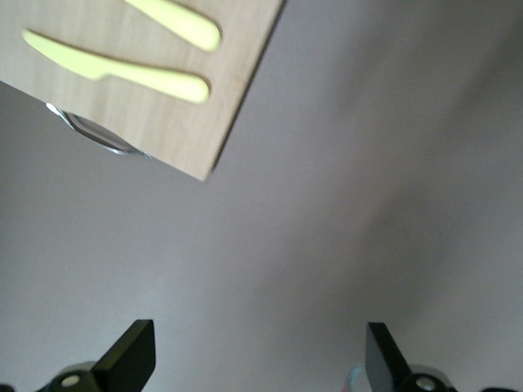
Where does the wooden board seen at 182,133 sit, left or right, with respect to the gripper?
Left.
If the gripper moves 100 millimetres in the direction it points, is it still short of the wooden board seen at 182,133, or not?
Yes.
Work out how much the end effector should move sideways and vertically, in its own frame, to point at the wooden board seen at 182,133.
Left: 87 millimetres, up: 100 millimetres.
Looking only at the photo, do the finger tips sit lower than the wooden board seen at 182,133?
Yes.
